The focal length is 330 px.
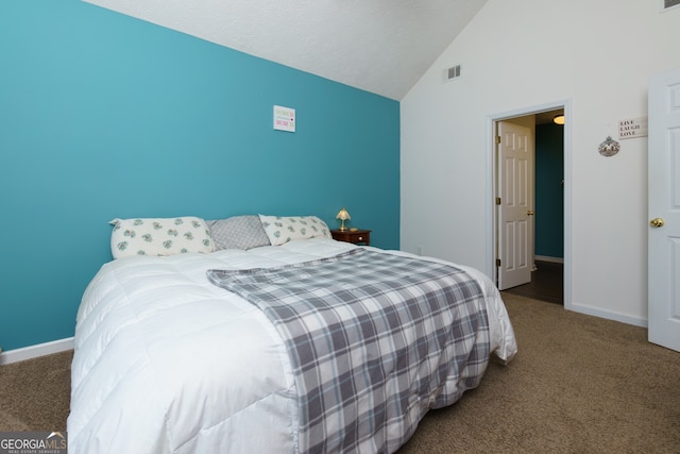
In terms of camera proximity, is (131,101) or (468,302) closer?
(468,302)

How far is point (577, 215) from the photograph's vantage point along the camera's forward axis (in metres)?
3.04

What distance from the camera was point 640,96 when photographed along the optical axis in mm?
2635

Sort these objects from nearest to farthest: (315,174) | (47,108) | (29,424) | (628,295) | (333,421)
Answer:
(333,421)
(29,424)
(47,108)
(628,295)
(315,174)

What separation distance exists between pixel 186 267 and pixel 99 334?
80 centimetres

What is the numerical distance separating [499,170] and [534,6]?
158 centimetres

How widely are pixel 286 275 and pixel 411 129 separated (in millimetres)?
3336

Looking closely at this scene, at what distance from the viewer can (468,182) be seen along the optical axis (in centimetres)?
385

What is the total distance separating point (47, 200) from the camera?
7.50 feet

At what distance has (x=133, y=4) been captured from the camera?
2471mm

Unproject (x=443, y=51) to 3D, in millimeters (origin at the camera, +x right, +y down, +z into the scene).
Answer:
(1240, -2098, 3973)

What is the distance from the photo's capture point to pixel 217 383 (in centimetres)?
87

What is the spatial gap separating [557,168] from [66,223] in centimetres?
620

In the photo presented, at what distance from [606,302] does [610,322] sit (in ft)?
0.62

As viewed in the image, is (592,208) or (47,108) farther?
(592,208)

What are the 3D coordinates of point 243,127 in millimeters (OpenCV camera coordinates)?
(-914, -949, 3154)

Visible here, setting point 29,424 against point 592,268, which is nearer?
point 29,424

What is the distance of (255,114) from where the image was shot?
322cm

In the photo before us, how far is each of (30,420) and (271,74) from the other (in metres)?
3.09

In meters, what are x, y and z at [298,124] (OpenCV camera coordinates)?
(-0.45, -1.08, 3.53)

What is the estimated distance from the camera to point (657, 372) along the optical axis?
199cm

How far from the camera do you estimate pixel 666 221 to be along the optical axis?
90.8 inches

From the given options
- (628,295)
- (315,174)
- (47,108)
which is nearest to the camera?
(47,108)
